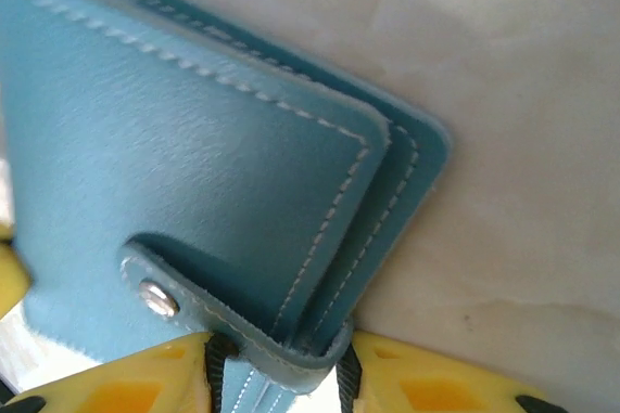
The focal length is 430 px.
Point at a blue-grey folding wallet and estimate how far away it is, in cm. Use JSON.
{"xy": [194, 160], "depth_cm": 7.3}
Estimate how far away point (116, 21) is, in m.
0.065
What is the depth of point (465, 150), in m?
0.062
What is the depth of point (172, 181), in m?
0.077
